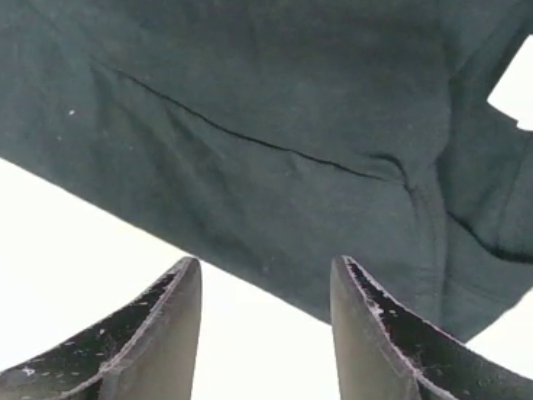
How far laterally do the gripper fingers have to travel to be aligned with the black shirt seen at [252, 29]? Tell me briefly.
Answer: About 0.7 cm to the left.
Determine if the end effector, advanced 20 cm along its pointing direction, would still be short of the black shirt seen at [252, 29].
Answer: no
